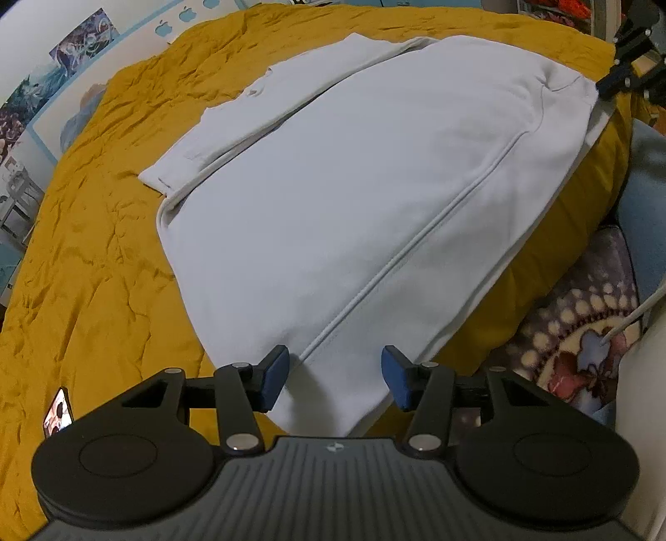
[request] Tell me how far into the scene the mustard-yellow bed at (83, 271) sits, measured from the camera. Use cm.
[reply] The depth is 35.5 centimeters.
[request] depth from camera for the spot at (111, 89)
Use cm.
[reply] Roughly 100.1 centimeters from the viewpoint.
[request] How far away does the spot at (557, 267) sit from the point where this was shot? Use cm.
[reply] The spot at (557, 267) sits about 23.8 centimeters away.
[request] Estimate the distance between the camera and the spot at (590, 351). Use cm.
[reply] About 21.6 centimeters.
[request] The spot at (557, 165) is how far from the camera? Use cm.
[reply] Maybe 17.3 centimeters.
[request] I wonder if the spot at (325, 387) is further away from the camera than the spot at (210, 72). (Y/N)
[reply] N.
